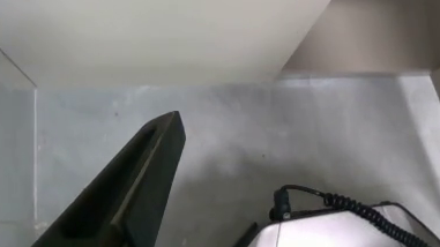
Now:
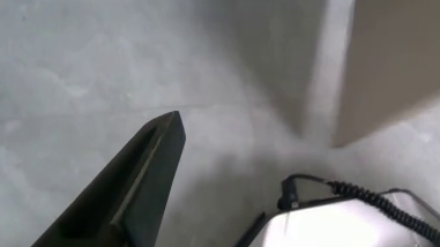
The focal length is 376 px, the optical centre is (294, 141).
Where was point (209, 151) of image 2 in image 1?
hidden
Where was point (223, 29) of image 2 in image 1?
[301, 118]
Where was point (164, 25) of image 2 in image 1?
[246, 116]
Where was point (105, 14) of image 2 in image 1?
[192, 107]
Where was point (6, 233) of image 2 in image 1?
out of view
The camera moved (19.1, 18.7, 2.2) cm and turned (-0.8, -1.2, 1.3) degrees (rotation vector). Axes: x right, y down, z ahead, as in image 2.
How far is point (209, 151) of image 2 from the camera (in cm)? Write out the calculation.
Same point in image 1: hidden, so can't triangulate
Estimated depth: about 77.3 cm
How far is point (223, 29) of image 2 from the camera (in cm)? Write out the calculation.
Same point in image 1: (301, 118)
Lens distortion: small
With the camera's turn undone = (301, 118) rotated by (0.8, 1.2, -1.3) degrees = (308, 112)
Disparity in x = 308 - 223 = 85 px
Pixels from centre = 308 - 294 = 14 px
Depth = (focal length * move right - pixels from centre * move ahead) / disparity = (376 * 19.1 - 14 * 2.2) / 85 = (7181.6 - 30.8) / 85 = 7150.8 / 85 = 84.1 cm
